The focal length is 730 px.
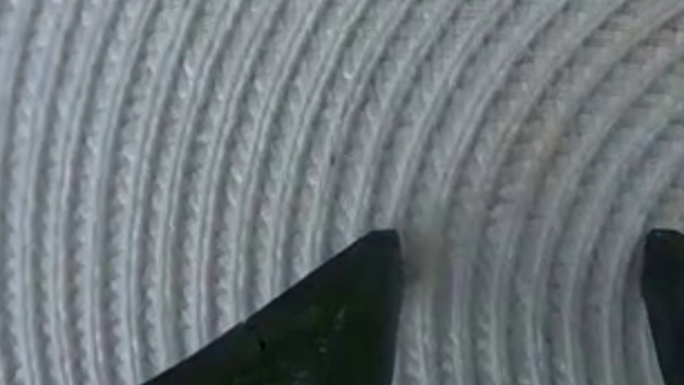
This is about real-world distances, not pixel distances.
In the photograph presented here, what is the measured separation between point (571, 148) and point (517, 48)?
0.02 m

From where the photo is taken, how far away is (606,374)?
0.10 metres

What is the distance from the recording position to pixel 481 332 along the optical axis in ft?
0.34

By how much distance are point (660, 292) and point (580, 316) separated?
0.01 meters

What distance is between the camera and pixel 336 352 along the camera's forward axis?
7.4 cm

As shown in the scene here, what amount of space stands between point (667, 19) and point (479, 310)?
4.9cm

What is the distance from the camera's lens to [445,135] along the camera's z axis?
99 mm

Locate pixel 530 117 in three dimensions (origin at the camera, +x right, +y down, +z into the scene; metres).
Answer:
(0.026, -0.010, 0.097)

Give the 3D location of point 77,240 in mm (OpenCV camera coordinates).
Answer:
(-37, 7, 112)

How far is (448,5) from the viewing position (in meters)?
0.10

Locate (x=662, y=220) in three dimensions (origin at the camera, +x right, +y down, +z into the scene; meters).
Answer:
(0.045, 0.004, 0.098)

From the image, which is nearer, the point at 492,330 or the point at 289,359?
the point at 289,359

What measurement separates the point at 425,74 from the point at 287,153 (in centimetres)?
2.2

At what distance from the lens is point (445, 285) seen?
0.10 m

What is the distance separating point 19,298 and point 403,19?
69 mm

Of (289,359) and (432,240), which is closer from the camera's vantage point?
(289,359)

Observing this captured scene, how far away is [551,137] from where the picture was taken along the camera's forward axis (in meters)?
0.10

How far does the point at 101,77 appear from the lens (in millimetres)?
106

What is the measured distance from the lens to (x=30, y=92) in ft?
0.35

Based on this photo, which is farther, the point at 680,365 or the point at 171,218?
the point at 171,218

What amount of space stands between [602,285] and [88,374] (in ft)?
0.25
